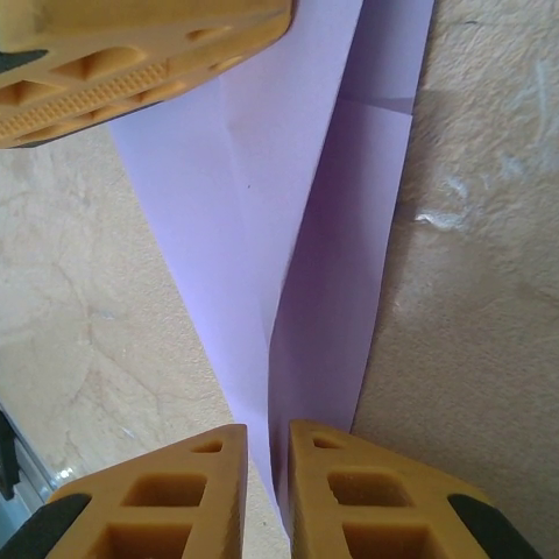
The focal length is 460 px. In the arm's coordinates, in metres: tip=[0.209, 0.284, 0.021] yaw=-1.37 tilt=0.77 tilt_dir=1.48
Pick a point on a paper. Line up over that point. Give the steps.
Paper: pixel (275, 261)
Going straight down, the gripper lands at: (285, 432)
Offset right in the image ≈ -0.008 m
Offset up in the image ≈ 0.035 m
Image right, in the arm's axes = (cos(yaw), sin(yaw)) = (cos(-1.37), sin(-1.37)) = (0.199, -0.980)
Image up, in the arm's axes = (-sin(yaw), cos(yaw)) = (0.980, 0.199)
Move = offset right × image right + offset up × image up = -0.008 × (0.199, -0.980) + 0.035 × (0.980, 0.199) = (0.033, 0.015) m
New position = tip + move = (0.209, 0.284) + (0.033, 0.015) = (0.242, 0.299) m
Distance to move = √(0.033² + 0.015²) = 0.036 m
Lined up before the move (within 0.02 m)? 0.036 ≥ 0.02, so no
